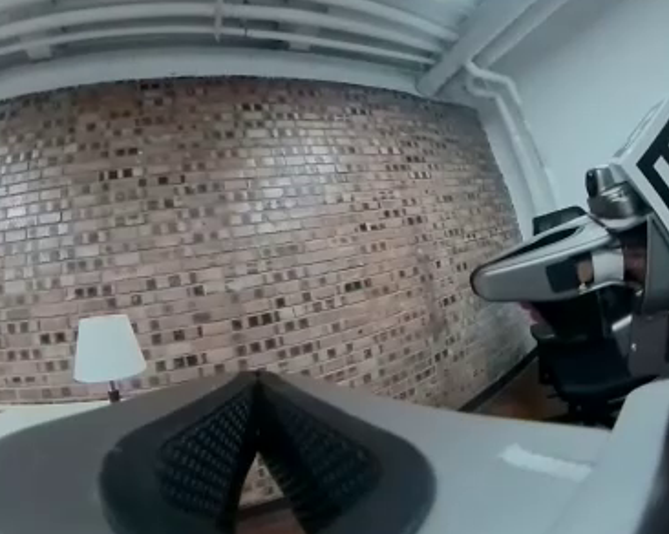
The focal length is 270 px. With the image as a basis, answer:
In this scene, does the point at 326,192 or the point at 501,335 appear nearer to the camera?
the point at 326,192

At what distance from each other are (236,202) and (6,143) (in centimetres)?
130.0

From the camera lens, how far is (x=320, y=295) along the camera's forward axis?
140.2cm

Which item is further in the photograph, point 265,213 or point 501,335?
point 501,335

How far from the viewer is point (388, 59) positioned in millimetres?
1976

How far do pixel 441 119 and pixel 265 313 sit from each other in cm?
214.2

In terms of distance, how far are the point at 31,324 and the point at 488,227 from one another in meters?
2.988

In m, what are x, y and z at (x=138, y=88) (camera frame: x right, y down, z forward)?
(-1.011, -0.974, 1.042)

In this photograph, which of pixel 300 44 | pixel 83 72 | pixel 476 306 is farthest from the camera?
pixel 476 306

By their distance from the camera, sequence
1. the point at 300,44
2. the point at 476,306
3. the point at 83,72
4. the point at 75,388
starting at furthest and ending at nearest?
the point at 476,306 > the point at 300,44 > the point at 83,72 > the point at 75,388

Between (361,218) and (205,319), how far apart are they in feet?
3.281

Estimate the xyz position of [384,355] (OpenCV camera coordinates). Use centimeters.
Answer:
(28.5, 48.6, 154.9)

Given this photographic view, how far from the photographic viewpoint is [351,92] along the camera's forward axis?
1753 millimetres

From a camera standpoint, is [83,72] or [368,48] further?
[368,48]

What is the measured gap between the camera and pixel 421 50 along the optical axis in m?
1.884

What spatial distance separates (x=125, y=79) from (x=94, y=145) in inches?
18.41

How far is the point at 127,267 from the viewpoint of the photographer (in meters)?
0.960

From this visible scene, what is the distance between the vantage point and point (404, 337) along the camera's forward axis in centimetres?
163.4

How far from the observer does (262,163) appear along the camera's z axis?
1342 mm

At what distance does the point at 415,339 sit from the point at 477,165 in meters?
1.644

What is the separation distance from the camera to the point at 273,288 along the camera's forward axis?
4.211 ft

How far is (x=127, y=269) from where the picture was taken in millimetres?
959

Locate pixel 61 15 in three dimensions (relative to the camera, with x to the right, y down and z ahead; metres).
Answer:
(-1.177, -1.182, 0.539)
